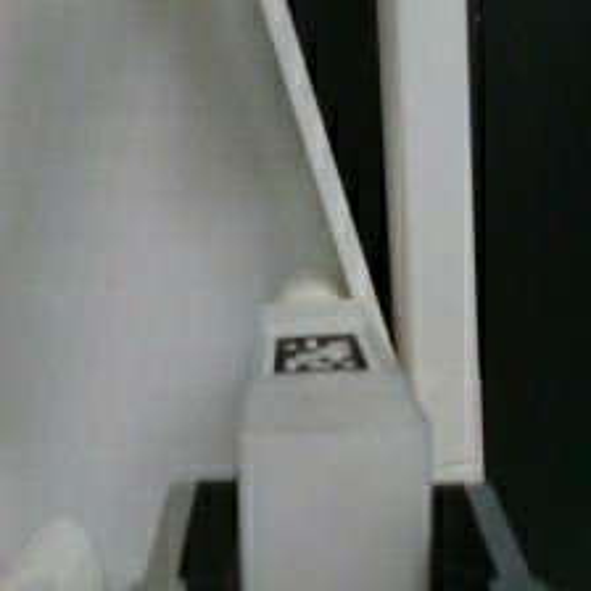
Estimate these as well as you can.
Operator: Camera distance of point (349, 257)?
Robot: Approx. 13.7 centimeters.
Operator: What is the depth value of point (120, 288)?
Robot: Approx. 15.9 centimeters.
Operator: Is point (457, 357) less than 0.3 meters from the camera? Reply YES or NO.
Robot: YES.
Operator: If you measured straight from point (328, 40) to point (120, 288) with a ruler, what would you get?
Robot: Approx. 9.4 centimeters.
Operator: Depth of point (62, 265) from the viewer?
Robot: Approx. 15.8 centimeters.
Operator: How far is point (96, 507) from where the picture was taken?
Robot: Approx. 16.9 centimeters.
